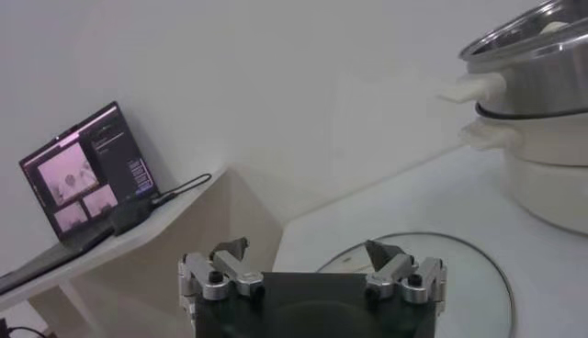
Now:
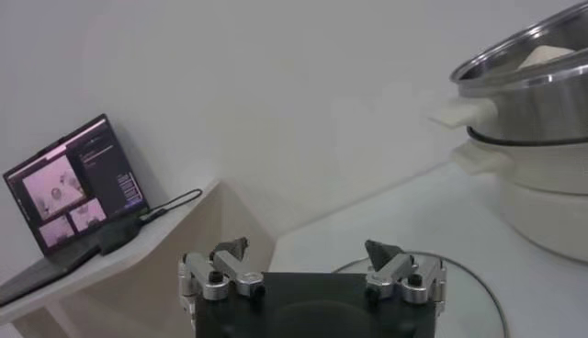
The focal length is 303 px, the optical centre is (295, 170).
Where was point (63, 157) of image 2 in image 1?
[76, 144]
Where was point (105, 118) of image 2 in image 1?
[116, 106]
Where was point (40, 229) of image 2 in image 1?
[55, 214]
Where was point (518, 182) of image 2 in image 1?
[527, 157]
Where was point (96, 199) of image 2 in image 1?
[108, 186]
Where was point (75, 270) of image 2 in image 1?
[90, 250]
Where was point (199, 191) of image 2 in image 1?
[209, 175]
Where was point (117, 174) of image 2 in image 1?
[128, 160]
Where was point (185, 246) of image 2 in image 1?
[194, 232]
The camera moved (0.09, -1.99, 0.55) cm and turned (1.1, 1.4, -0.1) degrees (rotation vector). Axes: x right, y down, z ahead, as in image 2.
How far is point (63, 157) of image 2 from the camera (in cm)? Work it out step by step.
Same point in image 1: (76, 144)
Lens distortion: small
Corrected for the turn = (76, 144) rotated by (-1.1, -1.4, 0.1) degrees = (65, 149)
Disparity in y = 149 - 157 = -8 px, too small to triangulate
Depth by eye: about 73.0 cm
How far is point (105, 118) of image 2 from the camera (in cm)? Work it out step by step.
Same point in image 1: (116, 106)
Lens distortion: small
Corrected for the turn = (116, 106) rotated by (-1.1, -1.4, 0.1) degrees = (107, 111)
Disparity in y = 111 - 118 = -7 px, too small to triangulate
Depth by eye: about 70.0 cm
